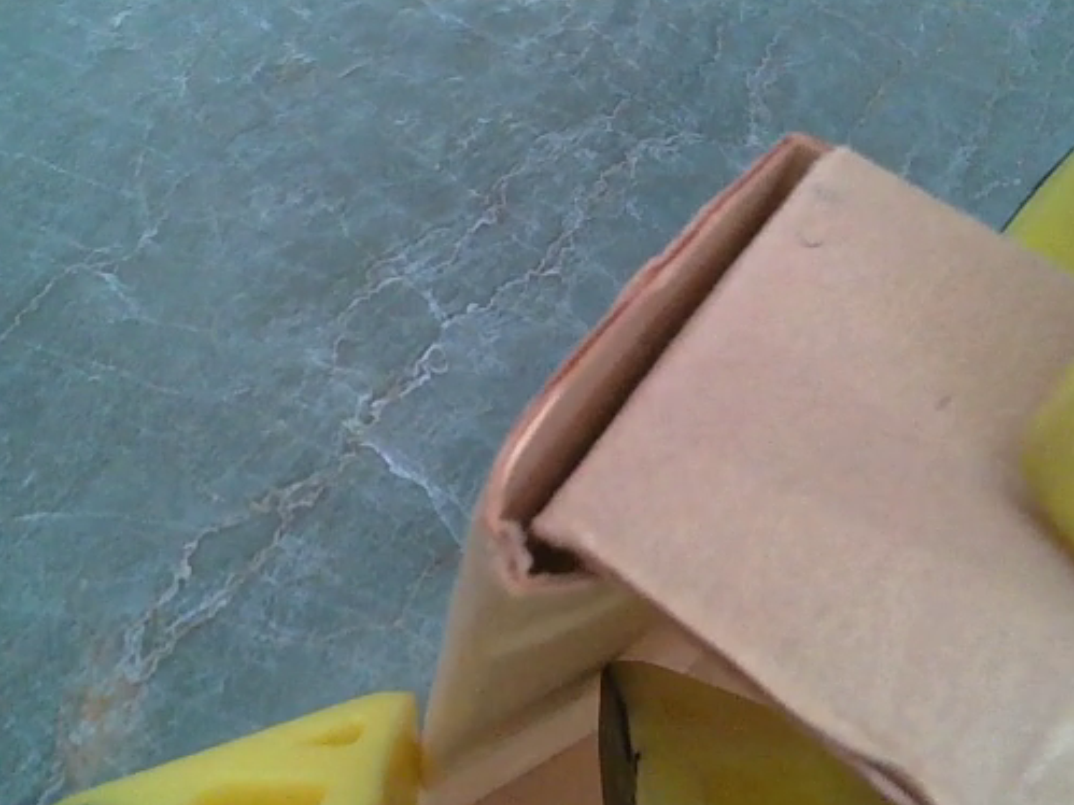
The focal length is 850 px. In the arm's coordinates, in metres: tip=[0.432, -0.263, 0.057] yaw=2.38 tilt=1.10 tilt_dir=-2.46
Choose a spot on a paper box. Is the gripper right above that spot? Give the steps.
Paper box: pixel (760, 491)
Spot straight below the gripper: (510, 709)
Error right in the picture ≈ 0.004 m
Error up in the picture ≈ 0.000 m
Picture right, in the arm's axes = (cos(yaw), sin(yaw)) = (cos(2.38), sin(2.38)) = (-0.724, 0.690)
Picture up, in the arm's axes = (-sin(yaw), cos(yaw)) = (-0.690, -0.724)
Move = error right × picture right + error up × picture up = 0.004 × (-0.724, 0.690) + 0.000 × (-0.690, -0.724) = (-0.003, 0.003) m
Goal = tip + move = (0.432, -0.263) + (-0.003, 0.003) = (0.429, -0.260) m
Distance to move = √((-0.003)² + 0.003²) = 0.004 m
Lined up (within 0.02 m)? 0.004 < 0.02, so yes
